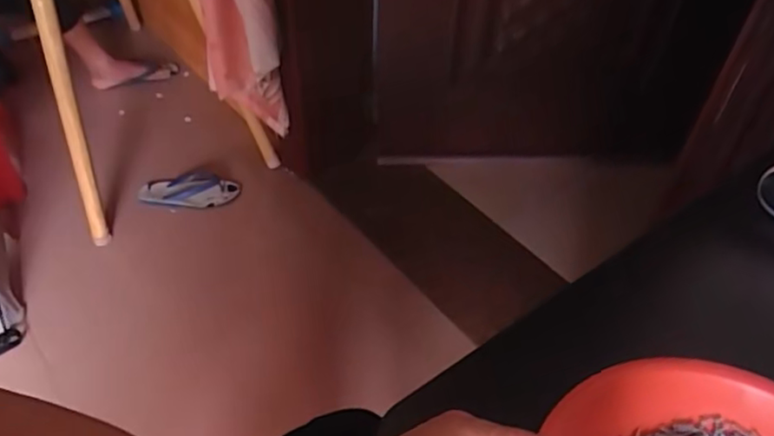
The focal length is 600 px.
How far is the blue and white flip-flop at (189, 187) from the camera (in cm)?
153.2
